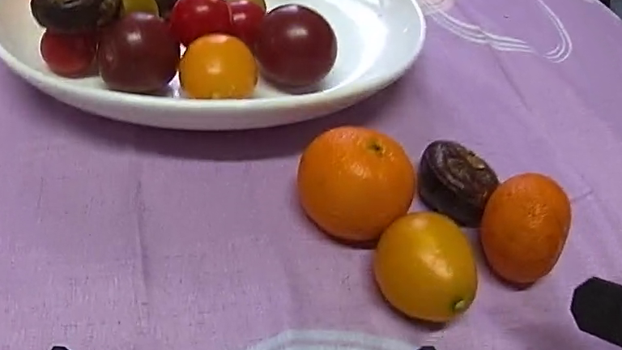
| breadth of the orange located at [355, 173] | 4.4 centimeters |
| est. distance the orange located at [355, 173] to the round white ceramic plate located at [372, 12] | 17.8 centimeters |
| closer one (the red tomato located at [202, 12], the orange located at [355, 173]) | the orange |
